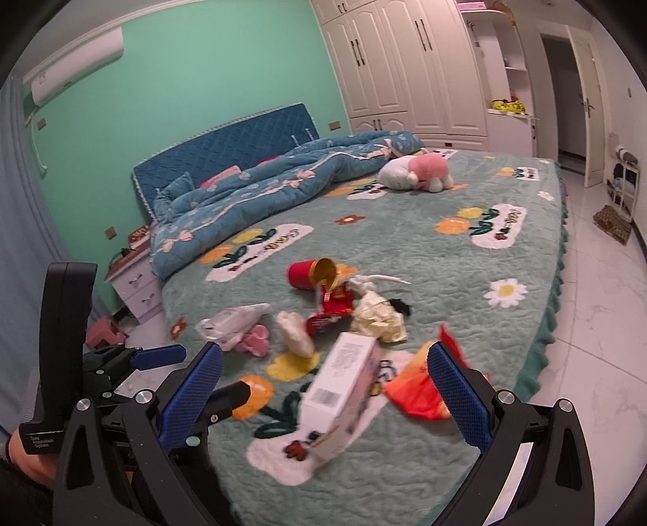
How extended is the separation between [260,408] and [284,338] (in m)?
0.108

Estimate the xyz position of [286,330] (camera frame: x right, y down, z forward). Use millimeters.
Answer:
(-49, 76, 329)

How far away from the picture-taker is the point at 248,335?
1.221ft

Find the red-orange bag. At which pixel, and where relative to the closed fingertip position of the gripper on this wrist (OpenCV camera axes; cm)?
(416, 392), offset (10.1, 9.2, 10.7)

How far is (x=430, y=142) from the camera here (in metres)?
2.017

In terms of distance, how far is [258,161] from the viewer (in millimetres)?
2024

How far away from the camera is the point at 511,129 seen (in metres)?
1.325

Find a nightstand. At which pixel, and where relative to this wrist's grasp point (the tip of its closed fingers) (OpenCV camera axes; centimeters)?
[137, 283], offset (-129.9, 2.7, 127.0)

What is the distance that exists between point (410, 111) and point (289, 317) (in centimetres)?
246.5

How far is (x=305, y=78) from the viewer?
204.8 centimetres

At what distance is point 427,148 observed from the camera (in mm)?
1365

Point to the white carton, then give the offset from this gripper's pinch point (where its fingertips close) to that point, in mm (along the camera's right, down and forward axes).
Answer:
(339, 392), offset (16, 77, 92)

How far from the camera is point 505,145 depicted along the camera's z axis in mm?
1447

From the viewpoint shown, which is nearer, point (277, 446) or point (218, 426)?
point (277, 446)

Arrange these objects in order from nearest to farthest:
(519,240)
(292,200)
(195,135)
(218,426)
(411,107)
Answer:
(218,426), (519,240), (292,200), (195,135), (411,107)

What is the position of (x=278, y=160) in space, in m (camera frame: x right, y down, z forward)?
(-0.249, -0.635, 1.283)

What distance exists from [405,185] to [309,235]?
387 millimetres

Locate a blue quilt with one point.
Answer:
[259,189]

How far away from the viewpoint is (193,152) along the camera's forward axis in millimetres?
1661

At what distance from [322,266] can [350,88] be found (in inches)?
108.01

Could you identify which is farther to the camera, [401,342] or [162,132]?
[162,132]
